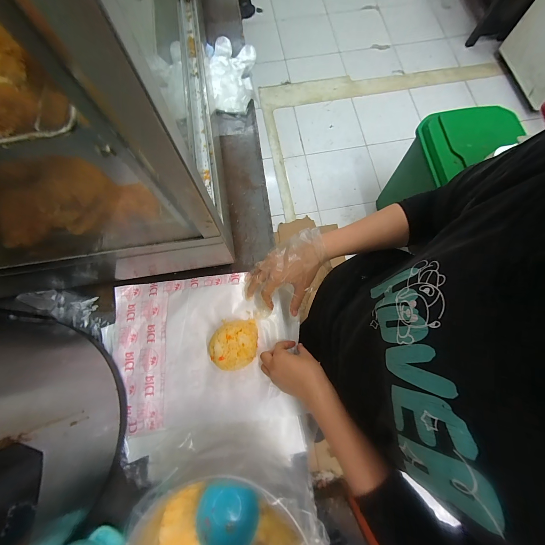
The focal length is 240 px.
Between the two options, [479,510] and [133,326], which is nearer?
[479,510]

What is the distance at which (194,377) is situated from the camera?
45.1 centimetres

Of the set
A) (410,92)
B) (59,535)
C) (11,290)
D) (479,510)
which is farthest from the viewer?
(410,92)

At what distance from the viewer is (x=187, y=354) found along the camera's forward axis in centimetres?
46.0

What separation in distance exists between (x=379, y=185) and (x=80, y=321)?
5.384 feet

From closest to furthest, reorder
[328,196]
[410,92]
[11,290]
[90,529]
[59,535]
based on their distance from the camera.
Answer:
[59,535] → [90,529] → [11,290] → [328,196] → [410,92]

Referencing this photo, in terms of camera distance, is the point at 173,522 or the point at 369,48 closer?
the point at 173,522

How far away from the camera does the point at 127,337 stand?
47.3 cm

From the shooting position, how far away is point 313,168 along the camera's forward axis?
1.598 m

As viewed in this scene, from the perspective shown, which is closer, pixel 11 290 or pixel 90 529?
pixel 90 529

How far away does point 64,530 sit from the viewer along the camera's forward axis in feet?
1.158

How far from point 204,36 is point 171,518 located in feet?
3.525

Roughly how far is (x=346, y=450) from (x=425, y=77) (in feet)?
8.163

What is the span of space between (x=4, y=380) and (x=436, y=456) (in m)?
0.512

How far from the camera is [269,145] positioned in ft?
5.324

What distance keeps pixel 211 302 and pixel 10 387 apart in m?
0.298

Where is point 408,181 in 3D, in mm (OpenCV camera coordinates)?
(637, -427, 1133)

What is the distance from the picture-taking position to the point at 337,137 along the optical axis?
1668 mm

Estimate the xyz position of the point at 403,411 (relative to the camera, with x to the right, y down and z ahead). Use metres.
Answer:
(0.121, 0.128, 0.224)

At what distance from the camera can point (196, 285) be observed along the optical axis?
506mm

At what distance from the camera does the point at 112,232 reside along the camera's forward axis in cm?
51.5

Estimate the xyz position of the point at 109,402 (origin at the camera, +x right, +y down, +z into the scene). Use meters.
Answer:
(-0.284, 0.226, 0.423)

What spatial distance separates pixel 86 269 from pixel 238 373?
1.178 ft
